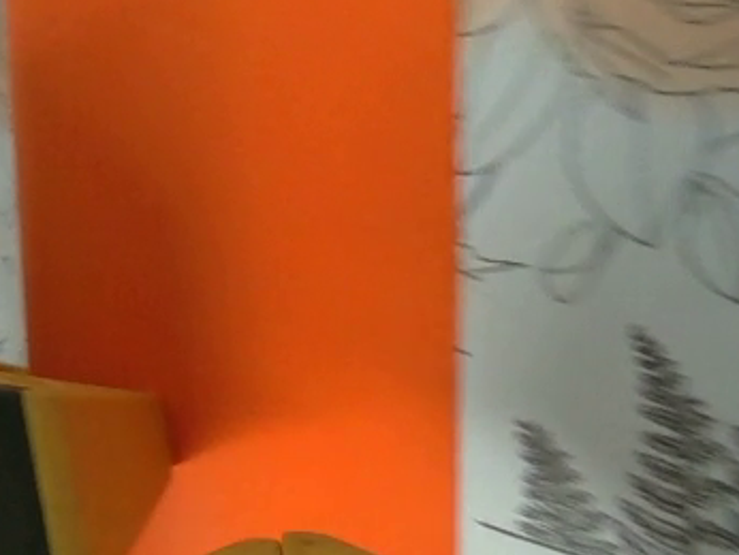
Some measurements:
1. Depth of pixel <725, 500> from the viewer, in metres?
0.093 m
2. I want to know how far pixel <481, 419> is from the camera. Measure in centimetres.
11.1 cm
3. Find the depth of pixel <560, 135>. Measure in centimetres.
9.9 cm
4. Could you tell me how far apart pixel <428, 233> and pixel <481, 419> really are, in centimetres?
2.5 cm
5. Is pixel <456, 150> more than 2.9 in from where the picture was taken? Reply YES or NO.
YES
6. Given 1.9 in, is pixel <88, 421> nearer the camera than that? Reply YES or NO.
NO
